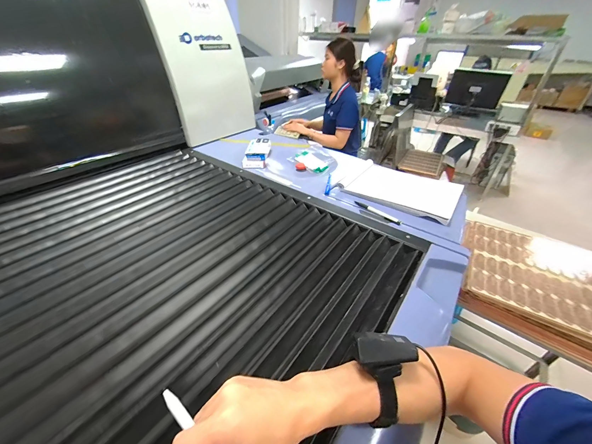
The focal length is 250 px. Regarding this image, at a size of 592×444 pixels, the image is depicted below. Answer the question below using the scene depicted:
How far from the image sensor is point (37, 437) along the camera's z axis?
30.0cm

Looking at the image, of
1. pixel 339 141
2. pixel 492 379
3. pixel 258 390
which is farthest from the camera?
pixel 339 141

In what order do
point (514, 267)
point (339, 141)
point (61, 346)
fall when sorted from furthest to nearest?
point (339, 141) > point (514, 267) > point (61, 346)

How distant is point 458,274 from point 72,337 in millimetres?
711

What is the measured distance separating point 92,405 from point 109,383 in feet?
0.097

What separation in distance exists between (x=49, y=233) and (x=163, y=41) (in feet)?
2.257

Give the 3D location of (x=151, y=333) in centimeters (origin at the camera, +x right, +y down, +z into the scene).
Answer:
(-24.4, 18.9, 42.6)

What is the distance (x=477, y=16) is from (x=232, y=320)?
268.4cm

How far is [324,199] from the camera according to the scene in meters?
0.717

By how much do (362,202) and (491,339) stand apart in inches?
44.85

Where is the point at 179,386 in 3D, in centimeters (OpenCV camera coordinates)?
(-16.2, 22.8, 35.0)

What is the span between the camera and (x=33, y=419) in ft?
1.018

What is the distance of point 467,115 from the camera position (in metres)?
2.342

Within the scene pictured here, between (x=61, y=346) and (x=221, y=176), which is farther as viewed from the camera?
(x=221, y=176)

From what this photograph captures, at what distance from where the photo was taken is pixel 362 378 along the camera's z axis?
28.9 centimetres

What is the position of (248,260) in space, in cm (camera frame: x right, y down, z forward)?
(-10.3, 8.5, 55.0)

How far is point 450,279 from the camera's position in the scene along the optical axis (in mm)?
532

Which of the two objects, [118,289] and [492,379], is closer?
[492,379]

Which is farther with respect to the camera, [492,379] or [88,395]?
[88,395]

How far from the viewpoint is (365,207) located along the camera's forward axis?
67.2 centimetres

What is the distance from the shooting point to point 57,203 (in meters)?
0.681

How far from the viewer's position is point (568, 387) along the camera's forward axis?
109.8cm

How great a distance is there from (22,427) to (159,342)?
0.526 feet
